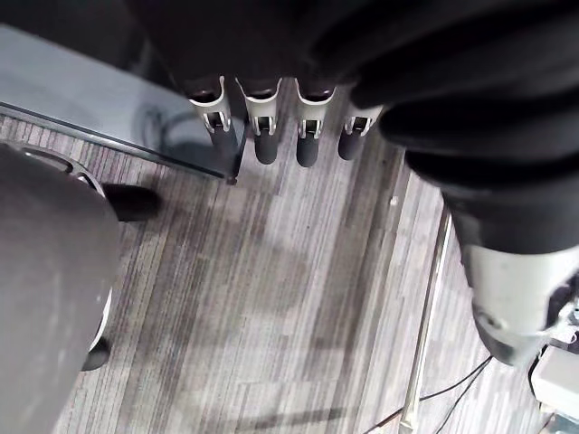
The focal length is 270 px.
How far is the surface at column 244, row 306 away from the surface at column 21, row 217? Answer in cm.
53.9 cm

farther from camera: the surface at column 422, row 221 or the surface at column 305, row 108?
the surface at column 422, row 221

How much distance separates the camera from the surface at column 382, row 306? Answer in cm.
82.0 cm

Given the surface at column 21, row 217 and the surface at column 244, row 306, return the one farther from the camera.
the surface at column 244, row 306

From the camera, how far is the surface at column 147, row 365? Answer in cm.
55.0 cm

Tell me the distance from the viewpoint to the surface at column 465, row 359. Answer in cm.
103.3 cm

